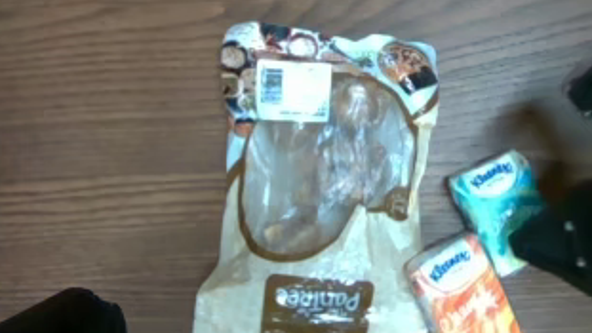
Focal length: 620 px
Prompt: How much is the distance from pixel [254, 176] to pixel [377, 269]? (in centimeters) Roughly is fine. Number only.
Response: 10

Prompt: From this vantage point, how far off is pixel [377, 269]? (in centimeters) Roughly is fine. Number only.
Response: 41

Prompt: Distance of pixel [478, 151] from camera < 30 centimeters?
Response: Nope

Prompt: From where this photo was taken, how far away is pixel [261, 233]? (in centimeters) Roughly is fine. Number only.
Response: 43

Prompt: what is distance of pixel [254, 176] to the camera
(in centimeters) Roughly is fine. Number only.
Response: 43

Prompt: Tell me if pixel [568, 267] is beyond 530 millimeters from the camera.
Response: Nope

